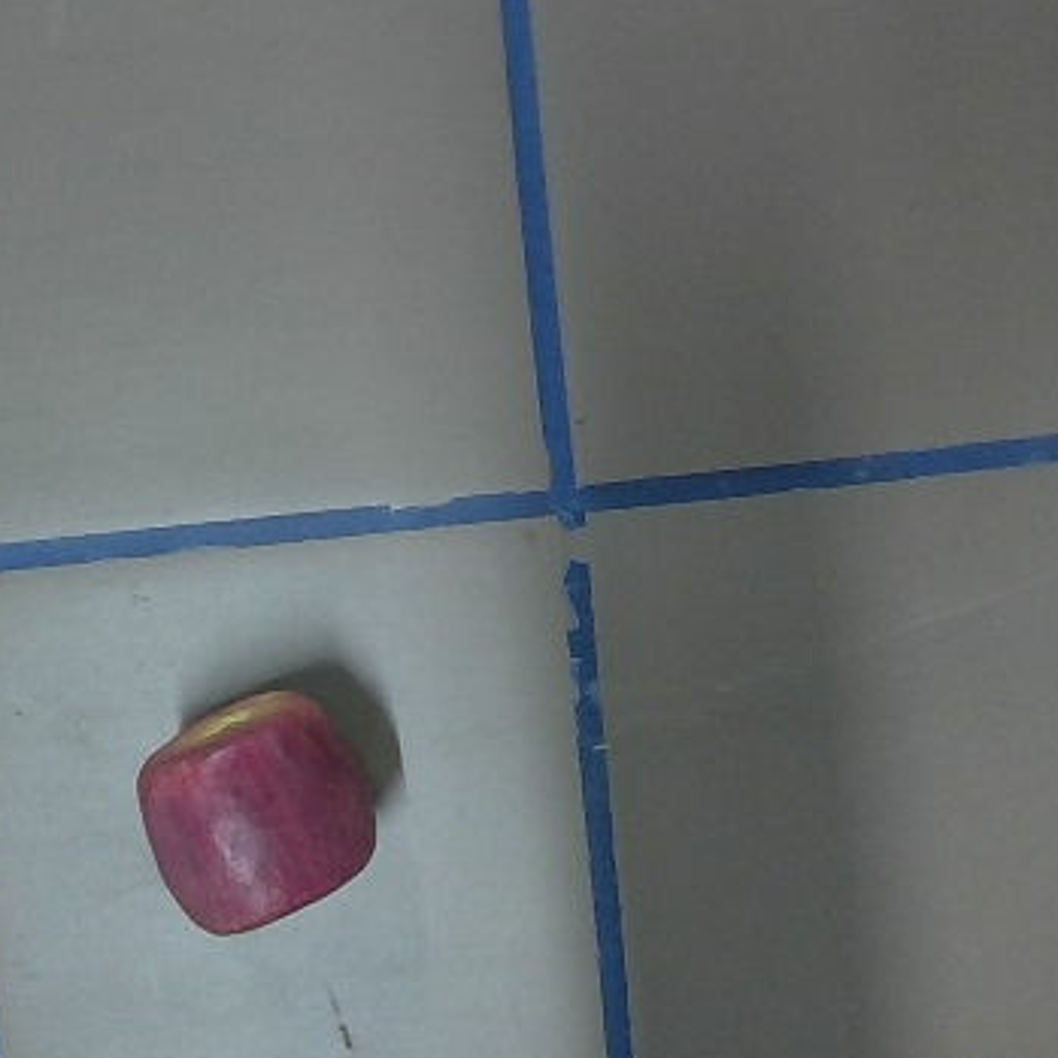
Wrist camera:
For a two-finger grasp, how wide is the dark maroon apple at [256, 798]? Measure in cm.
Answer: About 7.2 cm.
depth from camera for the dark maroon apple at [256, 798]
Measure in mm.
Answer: About 449 mm.
